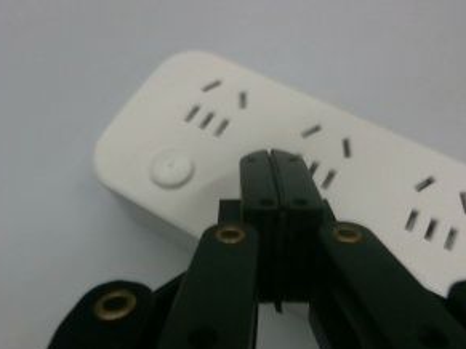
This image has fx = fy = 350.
Question: Tell me the distance between the power strip at pixel (465, 228) and the round button at pixel (173, 167). No need to be exact. Reply in plain English.
Answer: Around 95 millimetres.

Question: will need to grip the round button, how wide is it
No need to be exact. Reply in plain English.
Answer: 14 millimetres or so.

